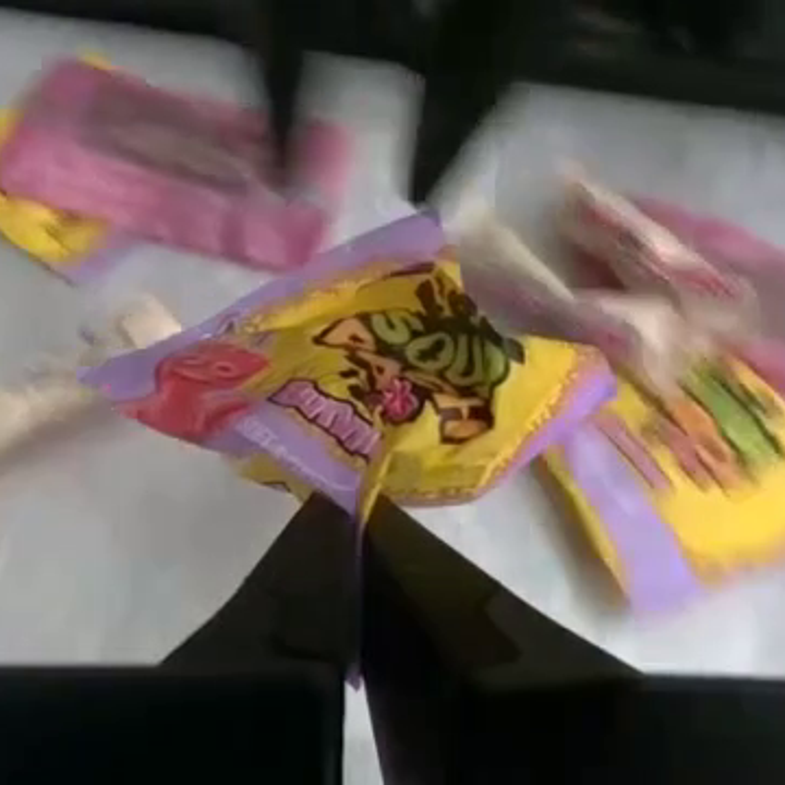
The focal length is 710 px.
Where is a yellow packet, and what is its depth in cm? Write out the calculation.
Pixel: (705, 480)
Edge pixels: (670, 398), (753, 565)
Size in the image = sqrt((753 - 670)^2 + (565 - 398)^2) = 186 px
Real size: about 4.9 cm
Depth = focal length * real size / size in the image = 710 * 4.9 / 186 = 18.7 cm
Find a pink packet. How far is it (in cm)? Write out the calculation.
Pixel: (142, 155)
Edge pixels: (16, 125), (336, 205)
Size in the image = sqrt((336 - 16)^2 + (205 - 125)^2) = 330 px
Real size: about 12.1 cm
Depth = focal length * real size / size in the image = 710 * 12.1 / 330 = 26.0 cm
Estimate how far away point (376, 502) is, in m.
0.099
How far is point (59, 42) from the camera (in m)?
0.280
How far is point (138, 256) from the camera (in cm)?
23.2
